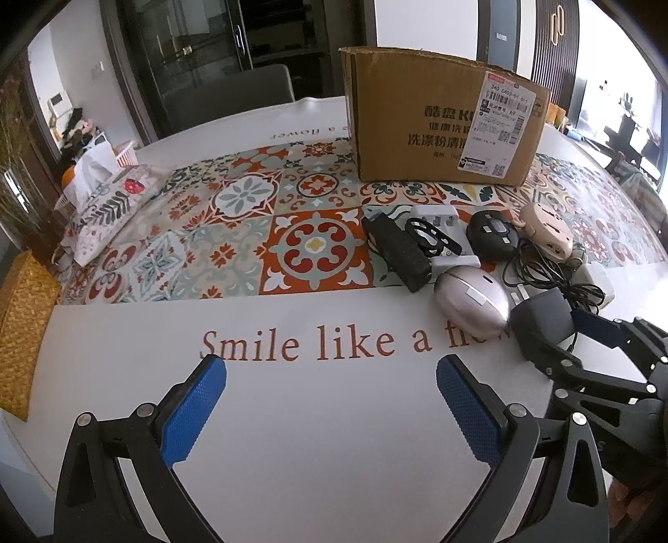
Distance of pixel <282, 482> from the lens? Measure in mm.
124
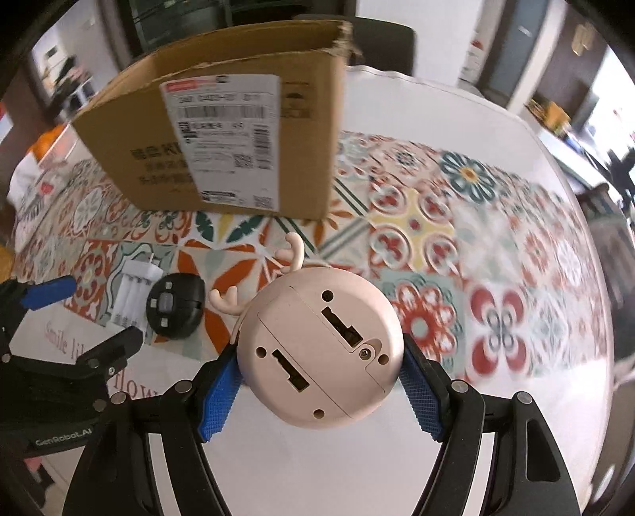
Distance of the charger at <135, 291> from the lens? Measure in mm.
185
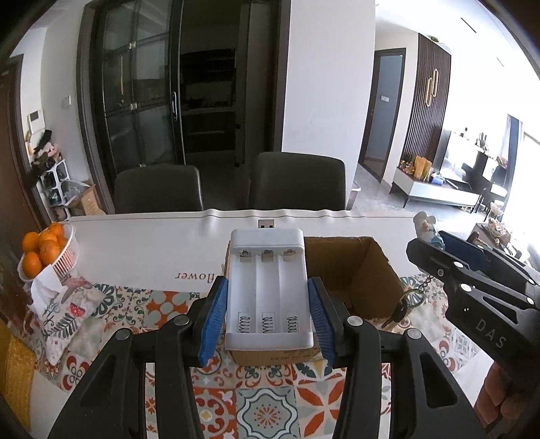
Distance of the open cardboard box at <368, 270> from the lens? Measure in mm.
325
